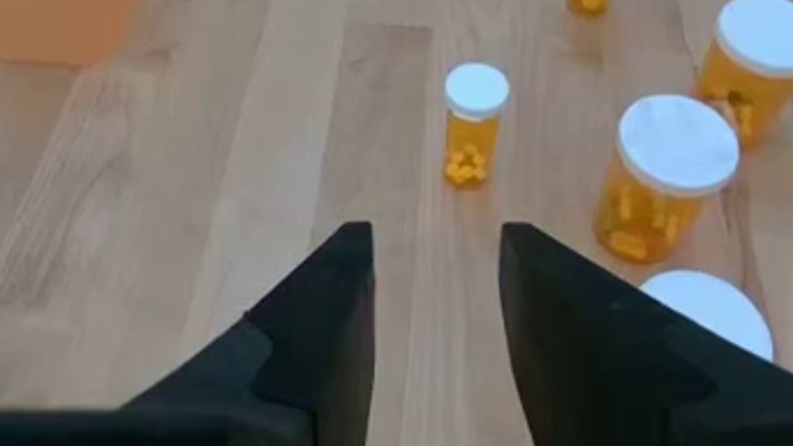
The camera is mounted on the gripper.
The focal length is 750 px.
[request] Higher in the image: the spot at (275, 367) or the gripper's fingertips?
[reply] the gripper's fingertips
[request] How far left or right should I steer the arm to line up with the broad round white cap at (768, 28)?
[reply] 16.0 cm right
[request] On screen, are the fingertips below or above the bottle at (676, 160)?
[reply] below
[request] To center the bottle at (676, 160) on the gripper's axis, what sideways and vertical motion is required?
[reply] 10.3 cm right / 5.1 cm down
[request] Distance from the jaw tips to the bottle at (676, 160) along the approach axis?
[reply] about 16.2 cm
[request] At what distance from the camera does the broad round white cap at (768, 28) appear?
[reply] about 32.1 cm
